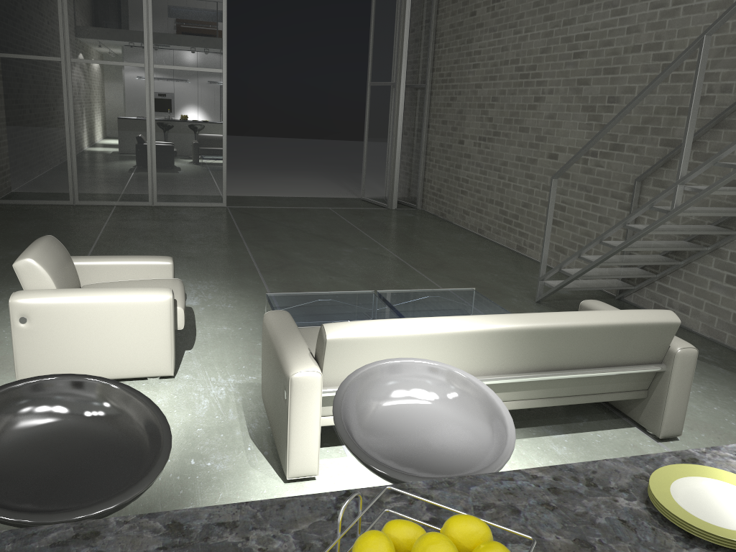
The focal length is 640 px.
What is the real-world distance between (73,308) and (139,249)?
3.52m

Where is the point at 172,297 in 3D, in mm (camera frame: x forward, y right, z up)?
(3597, -1101, -120)

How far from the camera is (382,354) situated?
2749mm

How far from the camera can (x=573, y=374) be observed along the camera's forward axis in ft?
10.1

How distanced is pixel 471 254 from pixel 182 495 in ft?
17.9

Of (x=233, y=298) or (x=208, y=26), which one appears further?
(x=208, y=26)

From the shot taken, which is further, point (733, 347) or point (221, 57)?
point (221, 57)

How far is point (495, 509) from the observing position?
1.03 m

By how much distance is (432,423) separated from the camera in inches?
65.5

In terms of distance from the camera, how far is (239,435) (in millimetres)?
3151

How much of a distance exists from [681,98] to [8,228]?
7.22m

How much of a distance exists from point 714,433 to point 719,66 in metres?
2.95

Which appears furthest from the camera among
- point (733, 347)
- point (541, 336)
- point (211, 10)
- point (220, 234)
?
point (211, 10)

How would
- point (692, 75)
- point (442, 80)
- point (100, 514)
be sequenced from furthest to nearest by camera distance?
point (442, 80) > point (692, 75) > point (100, 514)

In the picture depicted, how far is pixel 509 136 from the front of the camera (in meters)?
7.94

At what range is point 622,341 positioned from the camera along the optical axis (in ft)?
10.2

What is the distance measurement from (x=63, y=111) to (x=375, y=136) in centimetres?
482

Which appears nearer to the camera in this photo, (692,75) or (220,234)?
(692,75)

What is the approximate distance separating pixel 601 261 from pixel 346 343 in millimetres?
2926

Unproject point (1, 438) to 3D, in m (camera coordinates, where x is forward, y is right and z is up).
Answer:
(1.41, -0.81, -0.36)

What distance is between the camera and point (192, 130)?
9.47 metres

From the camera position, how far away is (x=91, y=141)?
29.9ft

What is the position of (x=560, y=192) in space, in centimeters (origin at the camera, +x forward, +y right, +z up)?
(692, 209, 90)
